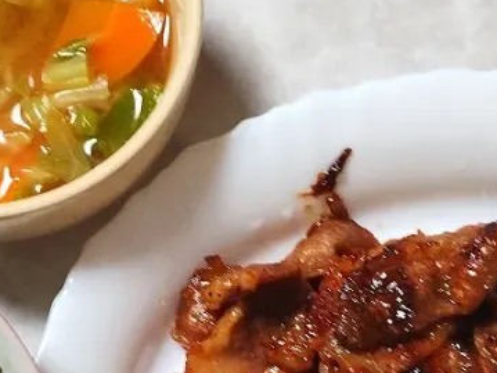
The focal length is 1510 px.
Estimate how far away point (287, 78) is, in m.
0.42
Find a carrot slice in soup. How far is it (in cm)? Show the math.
Location: (111, 35)
Edge pixels: (61, 27), (155, 40)
Span in pixels = √((155 - 61)² + (40 - 27)²) = 95 px
Physical span ≈ 2.3 cm
Depth = focal length · physical span / span in pixels = 1510 · 2.3 / 95 = 36.6 cm
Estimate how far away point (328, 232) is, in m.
0.38
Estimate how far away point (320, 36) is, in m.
0.42
